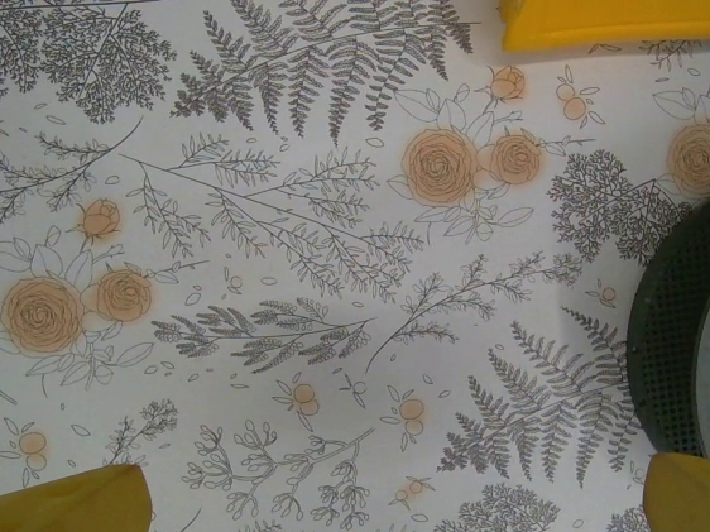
Prompt: State the distance between the gripper fingertips and the dark grey round spool at (684,272).
Response: 9.1 inches from the fingertips.

Prompt: Ignoring left-right and up-down, how far ahead of the fingers along the tool axis is the yellow bin at (537,24)?
Response: Around 7.4 inches forward.

Prompt: left/right + up/down from the gripper's centerline to the yellow bin at (537,24)
Response: Slide 2.7 inches right and 3.5 inches up.

